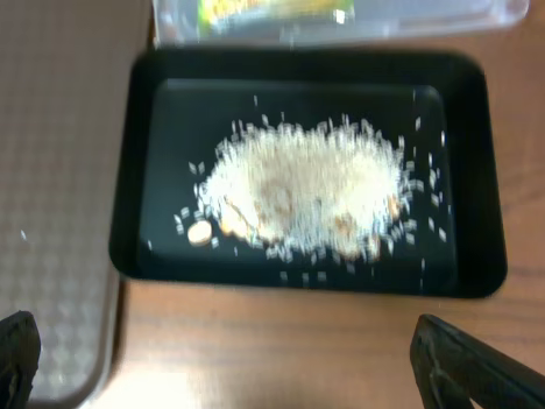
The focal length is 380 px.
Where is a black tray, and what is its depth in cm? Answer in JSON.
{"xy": [196, 86], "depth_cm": 32.9}
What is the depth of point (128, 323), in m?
0.29
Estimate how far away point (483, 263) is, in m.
0.27
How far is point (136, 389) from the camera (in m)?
0.28
